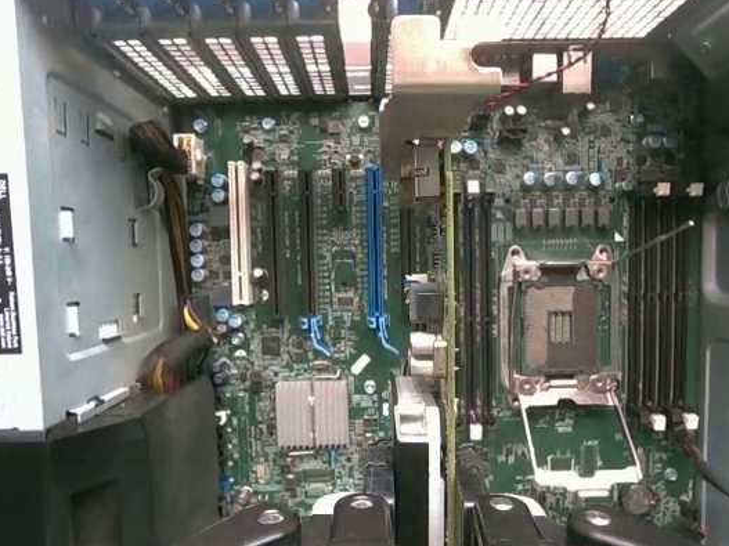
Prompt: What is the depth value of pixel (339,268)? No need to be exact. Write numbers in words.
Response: thirty-four centimetres

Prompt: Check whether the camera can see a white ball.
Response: no

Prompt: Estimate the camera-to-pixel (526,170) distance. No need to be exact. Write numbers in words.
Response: thirty-four centimetres

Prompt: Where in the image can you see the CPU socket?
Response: (556,314)

